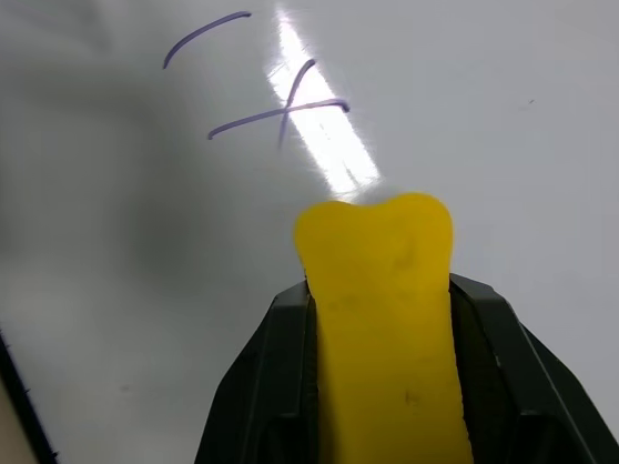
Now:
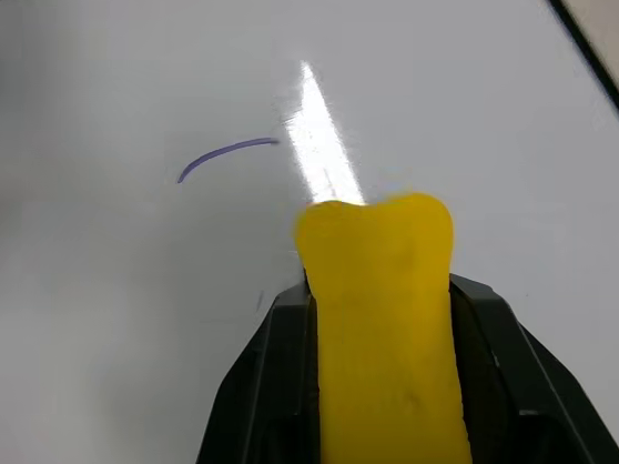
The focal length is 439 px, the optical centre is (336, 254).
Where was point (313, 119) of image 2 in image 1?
out of view
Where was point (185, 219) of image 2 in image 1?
[186, 95]
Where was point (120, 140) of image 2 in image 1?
[111, 32]
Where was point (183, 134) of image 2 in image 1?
[170, 17]
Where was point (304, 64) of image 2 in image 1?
out of view
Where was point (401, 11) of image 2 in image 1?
out of view
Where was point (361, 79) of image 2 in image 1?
out of view
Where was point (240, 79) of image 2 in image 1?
out of view
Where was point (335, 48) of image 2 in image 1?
out of view
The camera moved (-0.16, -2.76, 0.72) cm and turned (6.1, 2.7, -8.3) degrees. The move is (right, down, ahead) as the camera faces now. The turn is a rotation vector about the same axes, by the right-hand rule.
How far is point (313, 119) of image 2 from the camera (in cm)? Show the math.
Same point in image 1: out of view, so can't triangulate
Depth ≈ 12.4 cm
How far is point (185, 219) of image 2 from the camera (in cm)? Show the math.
Same point in image 1: (186, 95)
Lens distortion: small
With the camera's turn undone = (186, 95) rotated by (-6.1, -2.7, 8.3) degrees = (189, 123)
Disparity in y = 123 − 219 = -96 px
Pixels from centre = 123 − 254 = -131 px
Depth = (focal length × move down − pixels from centre × move ahead) / disparity = (439 × (-2.76) − (-131) × 0.72) / (-96) = (-1211.64 − (-94.32)) / (-96) = -1117.32 / (-96) = 11.6 cm
